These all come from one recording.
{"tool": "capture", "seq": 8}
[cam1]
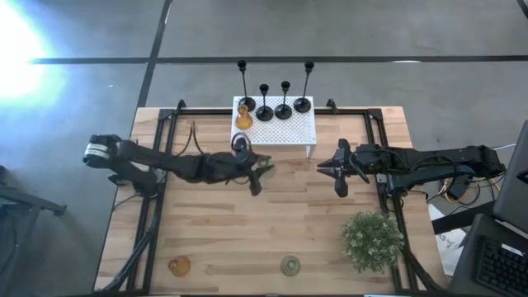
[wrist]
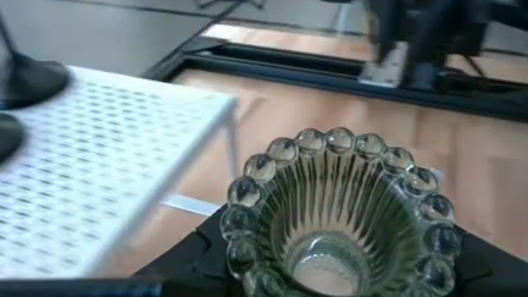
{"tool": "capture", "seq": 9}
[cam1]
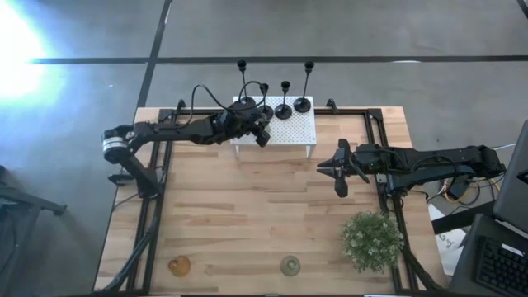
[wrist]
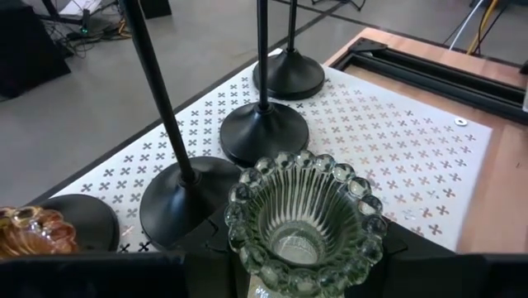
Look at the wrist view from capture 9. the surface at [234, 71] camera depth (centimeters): 207.5
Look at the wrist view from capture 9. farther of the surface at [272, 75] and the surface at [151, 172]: surface at [272, 75]
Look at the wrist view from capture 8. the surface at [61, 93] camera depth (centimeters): 33.2
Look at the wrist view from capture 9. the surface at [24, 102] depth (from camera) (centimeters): 181.7
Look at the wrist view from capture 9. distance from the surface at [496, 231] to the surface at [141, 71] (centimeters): 228.2
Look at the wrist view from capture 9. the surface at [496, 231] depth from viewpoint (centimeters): 30.1
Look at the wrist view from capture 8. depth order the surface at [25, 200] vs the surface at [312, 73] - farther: surface at [312, 73]
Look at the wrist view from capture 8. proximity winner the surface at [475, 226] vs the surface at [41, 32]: surface at [475, 226]
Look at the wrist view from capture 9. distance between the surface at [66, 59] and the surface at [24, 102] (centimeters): 57.1
